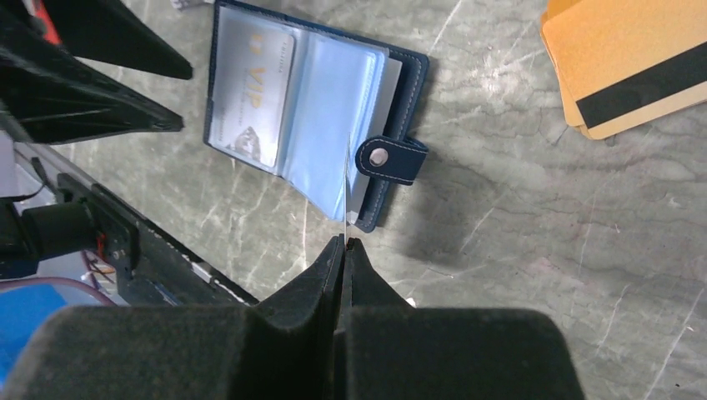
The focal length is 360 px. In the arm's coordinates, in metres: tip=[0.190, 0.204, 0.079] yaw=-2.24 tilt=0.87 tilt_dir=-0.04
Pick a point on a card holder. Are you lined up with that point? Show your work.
Card holder: pixel (344, 64)
Where the gripper would land if it went straight down: (421, 210)
Gap right in the picture ≈ -0.037 m
Gap up in the picture ≈ 0.079 m
Picture right, in the arm's axes = (cos(yaw), sin(yaw)) = (cos(-2.24), sin(-2.24)) = (-0.620, -0.784)
Picture up, in the arm's axes = (-sin(yaw), cos(yaw)) = (0.784, -0.620)
Move = gap right × picture right + gap up × picture up = -0.037 × (-0.620, -0.784) + 0.079 × (0.784, -0.620) = (0.085, -0.020) m
Goal = tip + move = (0.190, 0.204) + (0.085, -0.020) = (0.275, 0.184) m
Length of the move = √(0.085² + (-0.020)²) = 0.087 m
Lined up (within 0.02 m)? 0.087 ≥ 0.02, so no
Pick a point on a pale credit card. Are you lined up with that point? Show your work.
Pale credit card: pixel (253, 57)
Where the gripper would land if it went straight down: (421, 210)
Gap right in the picture ≈ -0.111 m
Gap up in the picture ≈ 0.090 m
Picture right, in the arm's axes = (cos(yaw), sin(yaw)) = (cos(-2.24), sin(-2.24)) = (-0.620, -0.784)
Picture up, in the arm's axes = (-sin(yaw), cos(yaw)) = (0.784, -0.620)
Move = gap right × picture right + gap up × picture up = -0.111 × (-0.620, -0.784) + 0.090 × (0.784, -0.620) = (0.139, 0.031) m
Goal = tip + move = (0.190, 0.204) + (0.139, 0.031) = (0.329, 0.235) m
Length of the move = √(0.139² + 0.031²) = 0.142 m
Lined up (within 0.02 m)? 0.142 ≥ 0.02, so no
